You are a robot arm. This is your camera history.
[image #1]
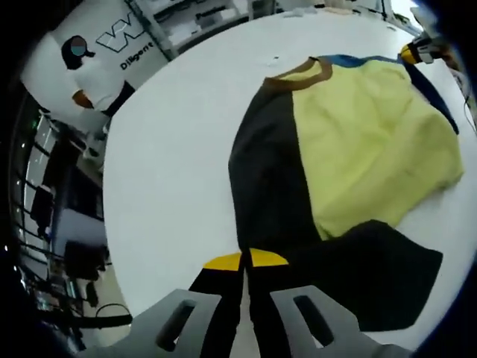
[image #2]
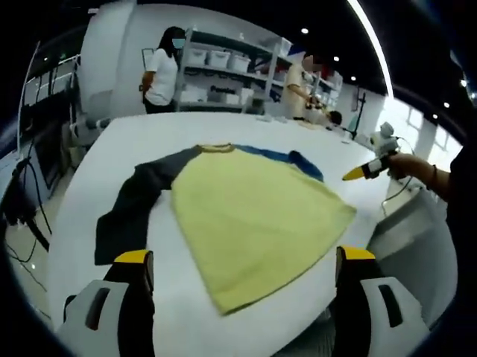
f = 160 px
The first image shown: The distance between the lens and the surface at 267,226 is 4.9 in.
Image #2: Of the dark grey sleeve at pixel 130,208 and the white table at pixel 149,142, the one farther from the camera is the white table.
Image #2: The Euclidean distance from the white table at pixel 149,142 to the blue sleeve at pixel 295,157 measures 20.0 in.
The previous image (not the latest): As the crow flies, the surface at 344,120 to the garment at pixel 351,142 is 1.3 in.
